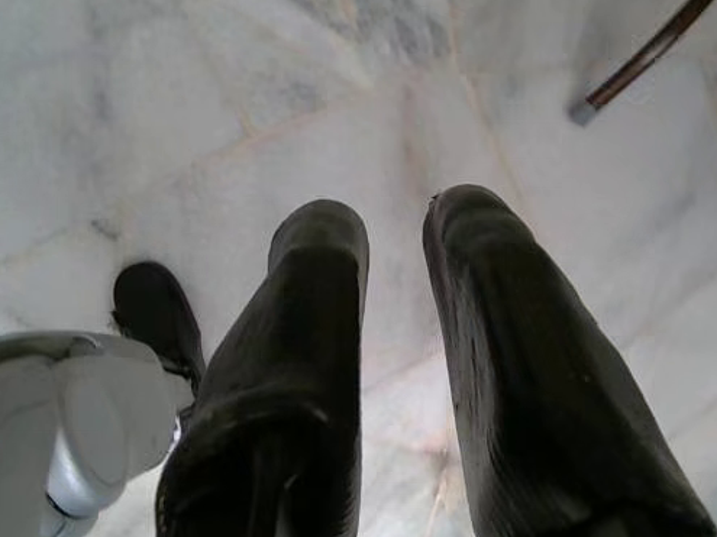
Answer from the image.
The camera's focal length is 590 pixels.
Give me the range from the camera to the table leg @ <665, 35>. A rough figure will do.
approx. 59 centimeters
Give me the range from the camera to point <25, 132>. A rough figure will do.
approx. 59 centimeters
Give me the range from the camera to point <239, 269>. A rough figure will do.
approx. 62 centimeters
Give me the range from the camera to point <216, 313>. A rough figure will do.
approx. 62 centimeters
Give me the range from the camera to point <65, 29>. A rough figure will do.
approx. 59 centimeters
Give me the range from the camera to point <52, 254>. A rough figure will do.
approx. 60 centimeters
